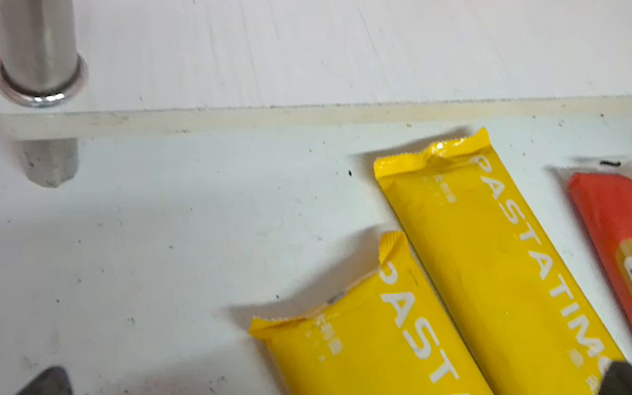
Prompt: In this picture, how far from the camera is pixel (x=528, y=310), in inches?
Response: 10.7 inches

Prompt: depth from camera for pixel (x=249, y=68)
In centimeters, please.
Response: 23.5 centimeters

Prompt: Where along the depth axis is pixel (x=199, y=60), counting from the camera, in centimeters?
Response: 22.8 centimeters

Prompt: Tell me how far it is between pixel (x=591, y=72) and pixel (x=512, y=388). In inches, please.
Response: 7.3 inches

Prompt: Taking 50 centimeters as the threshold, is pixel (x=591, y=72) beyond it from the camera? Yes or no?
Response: No

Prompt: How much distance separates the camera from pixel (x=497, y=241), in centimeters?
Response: 28.6 centimeters

